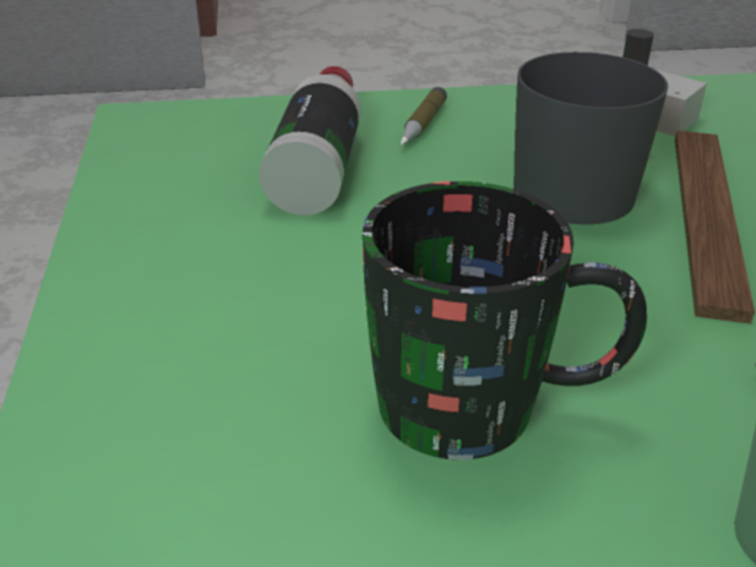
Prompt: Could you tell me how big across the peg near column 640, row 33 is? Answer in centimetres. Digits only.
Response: 2.2

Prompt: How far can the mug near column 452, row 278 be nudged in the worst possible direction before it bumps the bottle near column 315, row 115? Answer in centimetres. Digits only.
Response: 15.2

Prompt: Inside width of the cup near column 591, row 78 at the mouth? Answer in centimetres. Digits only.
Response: 9.5

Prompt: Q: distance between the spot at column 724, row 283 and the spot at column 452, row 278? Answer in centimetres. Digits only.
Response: 18.3

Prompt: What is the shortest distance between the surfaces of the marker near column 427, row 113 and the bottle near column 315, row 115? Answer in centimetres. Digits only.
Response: 3.6

